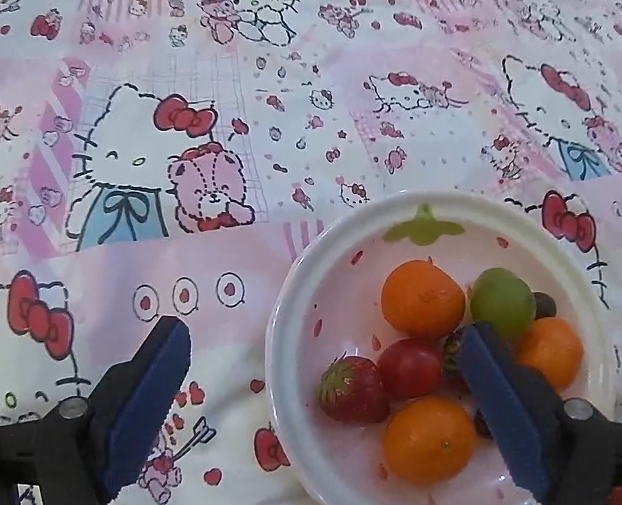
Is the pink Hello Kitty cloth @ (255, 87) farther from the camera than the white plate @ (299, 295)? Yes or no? yes
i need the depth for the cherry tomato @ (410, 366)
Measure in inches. 7.2
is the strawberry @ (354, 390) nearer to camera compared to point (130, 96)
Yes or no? yes
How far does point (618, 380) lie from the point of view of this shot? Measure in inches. 7.6
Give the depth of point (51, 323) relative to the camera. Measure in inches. 6.9
